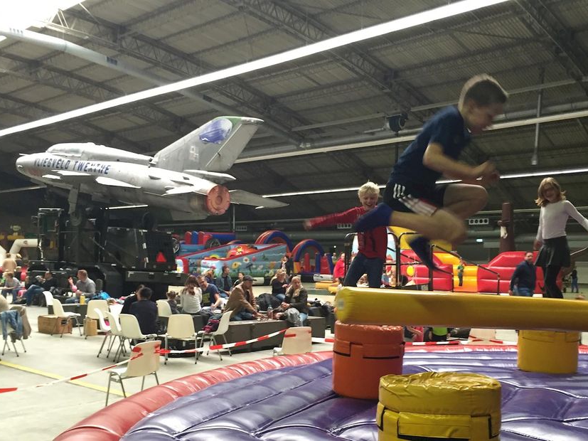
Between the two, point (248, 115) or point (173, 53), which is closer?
point (173, 53)

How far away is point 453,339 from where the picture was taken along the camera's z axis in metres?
8.59

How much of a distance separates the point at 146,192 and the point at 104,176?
1260 millimetres

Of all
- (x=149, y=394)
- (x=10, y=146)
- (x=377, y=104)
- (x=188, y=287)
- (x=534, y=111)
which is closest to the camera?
(x=149, y=394)

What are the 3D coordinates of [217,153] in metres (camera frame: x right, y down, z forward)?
(-1.84, -1.63, 14.11)

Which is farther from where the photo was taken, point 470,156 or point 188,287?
point 470,156

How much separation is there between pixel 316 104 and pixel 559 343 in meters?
14.6

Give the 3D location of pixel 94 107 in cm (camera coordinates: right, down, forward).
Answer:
(-528, -298, 1545)

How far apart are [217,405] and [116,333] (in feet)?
15.0

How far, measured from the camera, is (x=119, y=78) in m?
17.9

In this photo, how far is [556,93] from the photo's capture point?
1470 cm

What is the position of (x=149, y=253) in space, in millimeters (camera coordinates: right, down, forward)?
(-3574, 819, 14444)

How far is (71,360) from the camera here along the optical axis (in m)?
7.86

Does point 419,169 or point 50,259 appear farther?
point 50,259

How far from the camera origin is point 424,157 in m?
2.38

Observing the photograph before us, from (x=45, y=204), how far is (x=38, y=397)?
1297 inches

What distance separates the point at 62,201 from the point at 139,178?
16.0 feet

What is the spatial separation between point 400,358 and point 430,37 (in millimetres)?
11029

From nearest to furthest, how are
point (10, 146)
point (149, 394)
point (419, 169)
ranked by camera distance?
point (419, 169)
point (149, 394)
point (10, 146)

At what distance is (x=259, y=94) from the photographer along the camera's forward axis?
18.1 m

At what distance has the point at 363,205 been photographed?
3330 millimetres

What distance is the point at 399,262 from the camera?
332 centimetres

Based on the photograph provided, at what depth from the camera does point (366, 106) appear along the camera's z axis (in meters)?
17.4
